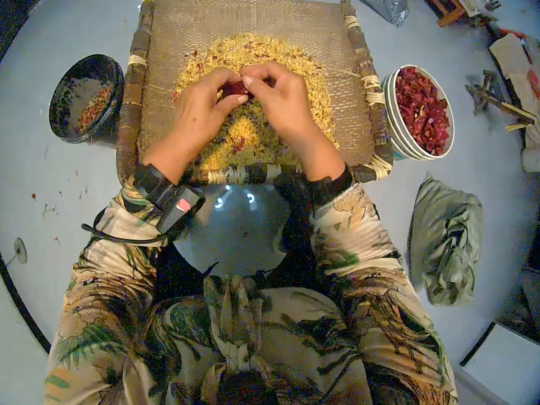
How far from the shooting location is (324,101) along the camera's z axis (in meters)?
0.49

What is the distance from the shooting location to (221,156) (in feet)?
1.51

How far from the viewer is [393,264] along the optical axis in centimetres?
25.8

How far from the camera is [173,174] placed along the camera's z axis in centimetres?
25.8

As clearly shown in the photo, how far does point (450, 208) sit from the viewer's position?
698 mm

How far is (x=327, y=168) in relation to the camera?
0.878 ft

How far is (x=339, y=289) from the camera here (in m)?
0.26

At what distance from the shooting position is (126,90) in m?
0.37

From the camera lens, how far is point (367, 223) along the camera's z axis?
0.28 meters
